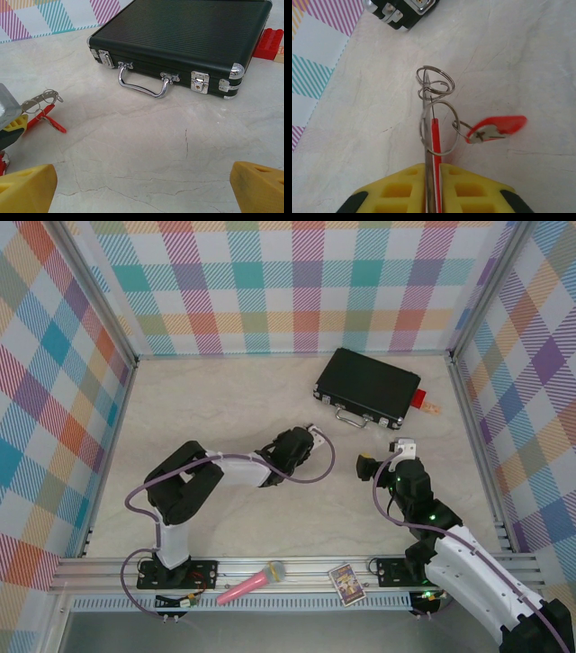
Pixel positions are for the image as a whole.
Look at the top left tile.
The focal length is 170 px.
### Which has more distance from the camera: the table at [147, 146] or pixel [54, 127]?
pixel [54, 127]

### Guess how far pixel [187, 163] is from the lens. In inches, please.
8.9

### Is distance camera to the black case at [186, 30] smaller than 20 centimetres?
nope

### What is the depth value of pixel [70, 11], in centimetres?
54.4

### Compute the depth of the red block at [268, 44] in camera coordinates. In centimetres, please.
30.3

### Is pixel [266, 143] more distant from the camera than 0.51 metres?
nope

